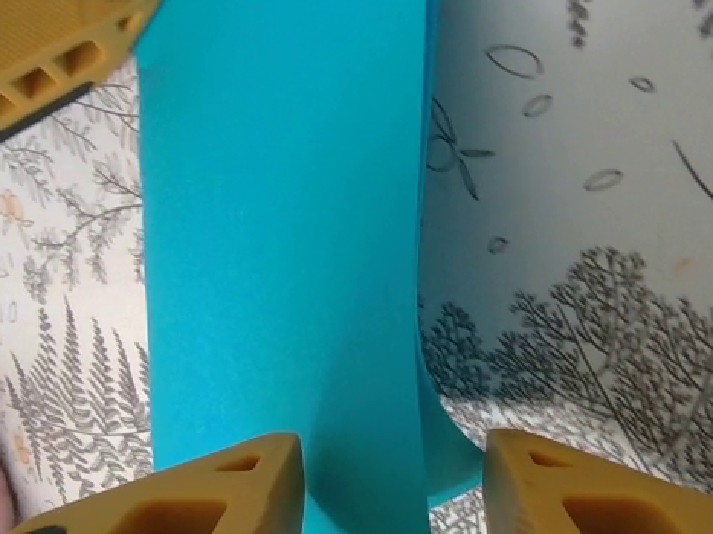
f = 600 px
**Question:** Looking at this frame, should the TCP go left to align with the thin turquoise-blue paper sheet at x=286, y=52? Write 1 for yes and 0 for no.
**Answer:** 1

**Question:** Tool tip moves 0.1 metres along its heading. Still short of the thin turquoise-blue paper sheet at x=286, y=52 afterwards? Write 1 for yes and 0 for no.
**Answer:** 0

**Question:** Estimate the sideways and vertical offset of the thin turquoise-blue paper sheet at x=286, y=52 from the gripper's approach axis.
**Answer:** 0.021 metres left, then 0.054 metres up

